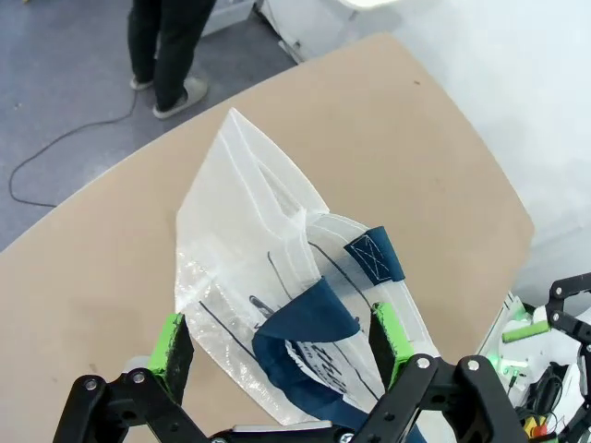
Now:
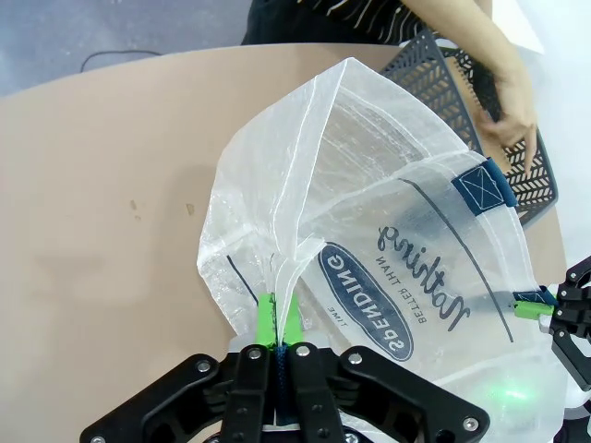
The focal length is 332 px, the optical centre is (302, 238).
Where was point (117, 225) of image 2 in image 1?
[53, 401]
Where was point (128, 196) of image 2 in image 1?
[49, 376]
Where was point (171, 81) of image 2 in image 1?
[36, 261]
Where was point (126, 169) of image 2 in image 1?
[37, 355]
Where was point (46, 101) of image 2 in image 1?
out of view
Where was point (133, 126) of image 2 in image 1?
[26, 317]
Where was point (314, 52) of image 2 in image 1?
[150, 155]
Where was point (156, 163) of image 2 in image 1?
[55, 342]
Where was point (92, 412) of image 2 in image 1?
out of view
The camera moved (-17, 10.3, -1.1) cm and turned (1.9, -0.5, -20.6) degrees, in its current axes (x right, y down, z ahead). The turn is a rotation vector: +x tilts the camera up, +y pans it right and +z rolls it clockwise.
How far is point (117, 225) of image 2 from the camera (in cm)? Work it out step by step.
Same point in image 1: (53, 401)
Lens distortion: too large to triangulate
Depth by eye ≈ 30.3 cm
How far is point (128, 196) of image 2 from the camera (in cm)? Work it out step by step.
Same point in image 1: (49, 376)
Lens distortion: too large to triangulate
Depth by eye ≈ 31.0 cm
